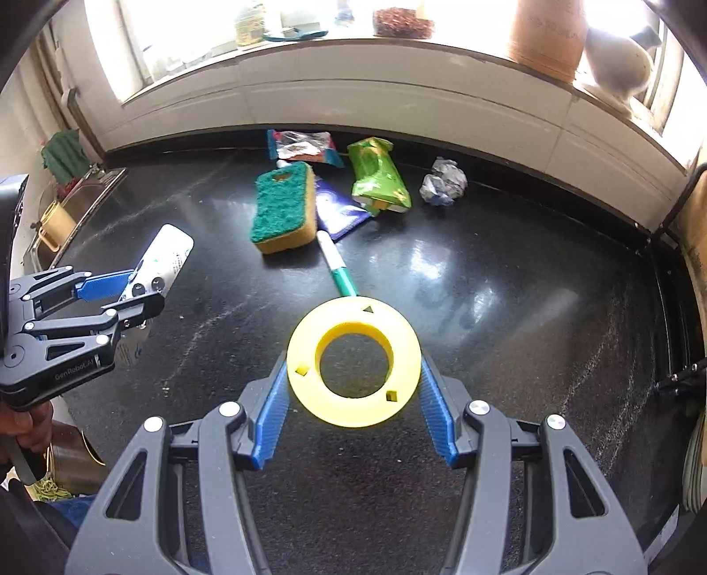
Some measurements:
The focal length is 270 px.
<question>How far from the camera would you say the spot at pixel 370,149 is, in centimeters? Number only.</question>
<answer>28.3</answer>
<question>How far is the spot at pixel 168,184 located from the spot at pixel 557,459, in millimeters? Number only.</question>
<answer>567</answer>
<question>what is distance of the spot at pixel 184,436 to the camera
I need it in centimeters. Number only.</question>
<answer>6.5</answer>
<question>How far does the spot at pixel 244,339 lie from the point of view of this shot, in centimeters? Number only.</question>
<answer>22.8</answer>
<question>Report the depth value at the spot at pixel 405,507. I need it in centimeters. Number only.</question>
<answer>15.1</answer>
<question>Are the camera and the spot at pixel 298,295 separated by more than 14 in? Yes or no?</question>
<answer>No.</answer>
